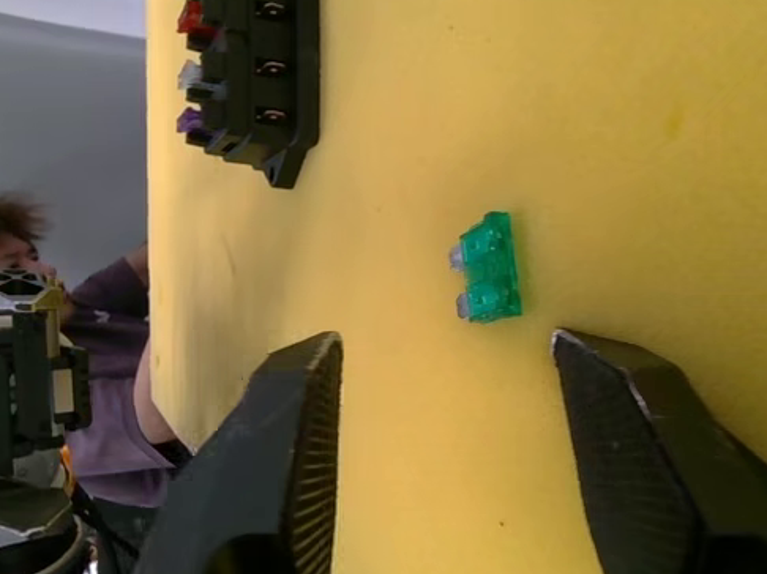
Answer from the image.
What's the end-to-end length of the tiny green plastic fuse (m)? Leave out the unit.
0.017

